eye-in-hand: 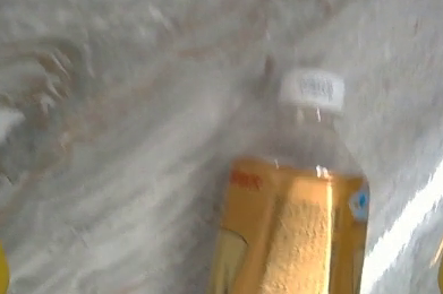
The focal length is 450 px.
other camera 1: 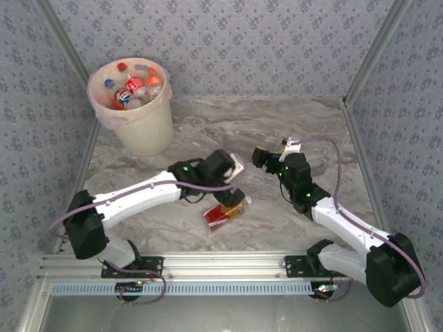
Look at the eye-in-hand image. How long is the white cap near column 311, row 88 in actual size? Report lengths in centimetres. 2.9
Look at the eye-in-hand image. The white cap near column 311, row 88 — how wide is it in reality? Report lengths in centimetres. 1.8
